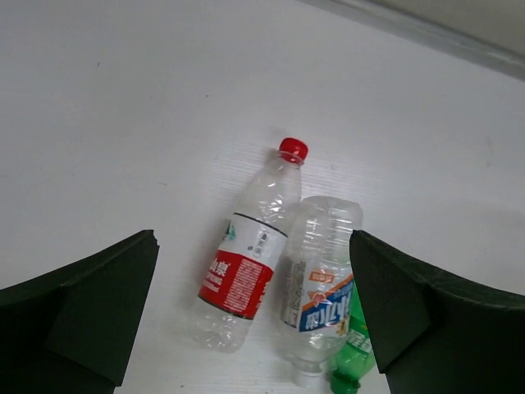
what is distance of the pale blue-and-orange label at x=321, y=271 to the camera
No need to be exact. -> 32 cm
Checking: how far is the spot at pixel x=6, y=235 from my camera right now? No need to be exact. -> 31 cm
For this image, determine the depth of the spot at pixel x=350, y=184. No need to be exact. -> 41 cm
Quick one: depth of the spot at pixel x=89, y=30? No need to be exact. -> 35 cm
Work out how far the pale blue-and-orange label at x=321, y=271 is from the spot at pixel x=85, y=146. No need to be exact. -> 28 cm
the spot at pixel x=405, y=225 further from lens than the spot at pixel x=70, y=67 -> yes
What's the camera's distance to the spot at pixel x=27, y=28? No need to be exact. -> 34 cm
